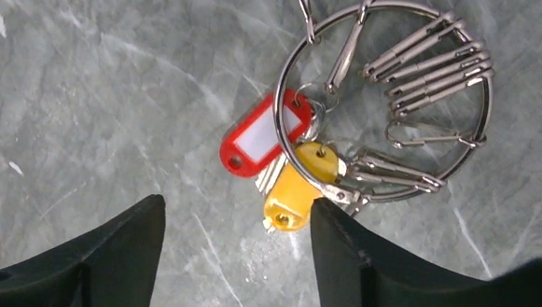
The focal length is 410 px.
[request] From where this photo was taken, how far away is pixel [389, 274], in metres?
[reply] roughly 0.072 m
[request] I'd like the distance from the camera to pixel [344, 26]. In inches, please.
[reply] roughly 6.2 in
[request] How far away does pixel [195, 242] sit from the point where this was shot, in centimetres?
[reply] roughly 21.2 cm
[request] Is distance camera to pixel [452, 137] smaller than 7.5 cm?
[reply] no
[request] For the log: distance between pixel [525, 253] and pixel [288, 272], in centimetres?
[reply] roughly 11.0 cm
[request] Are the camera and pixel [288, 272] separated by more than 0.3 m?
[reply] no
